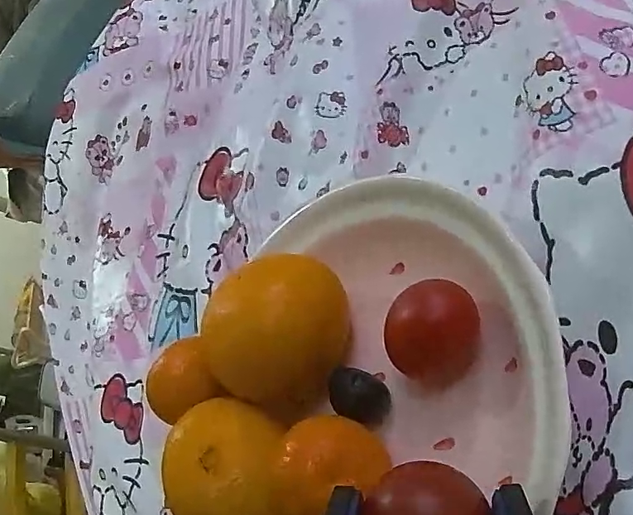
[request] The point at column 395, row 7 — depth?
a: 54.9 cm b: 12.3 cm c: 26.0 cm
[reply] c
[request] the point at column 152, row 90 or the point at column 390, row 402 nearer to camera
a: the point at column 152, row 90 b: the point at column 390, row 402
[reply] b
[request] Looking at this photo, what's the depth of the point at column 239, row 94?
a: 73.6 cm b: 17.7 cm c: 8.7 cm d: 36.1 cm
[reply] d
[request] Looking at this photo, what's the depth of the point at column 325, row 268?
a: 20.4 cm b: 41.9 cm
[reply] a
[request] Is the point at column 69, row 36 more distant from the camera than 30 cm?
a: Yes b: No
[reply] a
